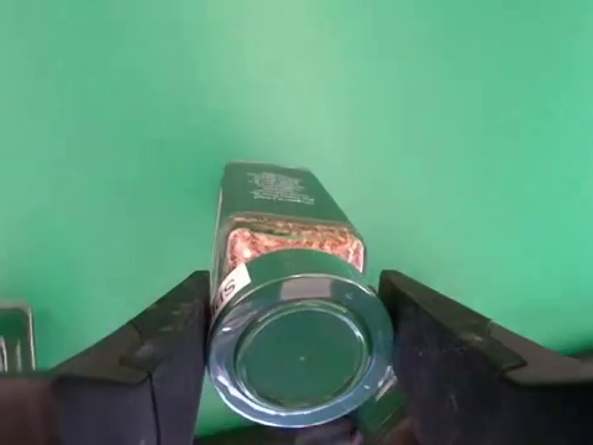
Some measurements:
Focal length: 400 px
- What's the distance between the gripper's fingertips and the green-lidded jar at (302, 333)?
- I'd put it at 2.4 cm.
